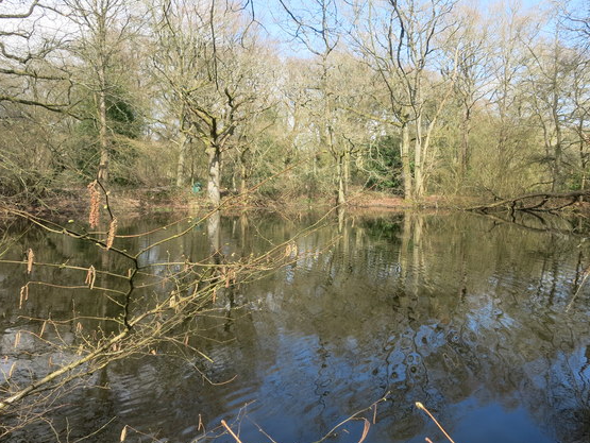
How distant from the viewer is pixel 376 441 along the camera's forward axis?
12.8 feet

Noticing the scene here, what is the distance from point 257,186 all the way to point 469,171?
25448 millimetres

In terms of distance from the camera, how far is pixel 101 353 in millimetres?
2875

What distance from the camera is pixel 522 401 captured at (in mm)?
4528

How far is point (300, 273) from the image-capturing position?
9398mm

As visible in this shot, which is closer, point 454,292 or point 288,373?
point 288,373

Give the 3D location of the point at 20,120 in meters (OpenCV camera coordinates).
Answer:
(-6.12, -2.26, 10.12)

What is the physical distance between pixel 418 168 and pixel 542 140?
6.33 m

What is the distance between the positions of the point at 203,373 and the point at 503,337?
3835 millimetres

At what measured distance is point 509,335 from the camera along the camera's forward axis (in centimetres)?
615

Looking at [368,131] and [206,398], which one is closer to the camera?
[206,398]

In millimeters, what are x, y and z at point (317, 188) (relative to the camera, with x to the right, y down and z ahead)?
(1216, -1815, 25300)

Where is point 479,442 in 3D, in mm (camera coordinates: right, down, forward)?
(1529, 1827, 3902)

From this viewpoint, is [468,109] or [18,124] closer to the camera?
[18,124]

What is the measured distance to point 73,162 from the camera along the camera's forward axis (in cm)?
1180

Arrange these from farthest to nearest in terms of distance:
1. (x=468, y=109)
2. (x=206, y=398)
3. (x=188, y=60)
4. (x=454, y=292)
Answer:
(x=468, y=109) → (x=188, y=60) → (x=454, y=292) → (x=206, y=398)

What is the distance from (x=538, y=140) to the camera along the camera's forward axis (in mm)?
23581

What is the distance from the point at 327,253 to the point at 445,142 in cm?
1942

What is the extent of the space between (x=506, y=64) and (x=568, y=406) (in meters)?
28.5

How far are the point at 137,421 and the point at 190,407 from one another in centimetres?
48

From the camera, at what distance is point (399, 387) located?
4730 millimetres

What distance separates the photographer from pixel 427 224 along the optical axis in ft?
58.9

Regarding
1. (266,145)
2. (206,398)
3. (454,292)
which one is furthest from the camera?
(266,145)
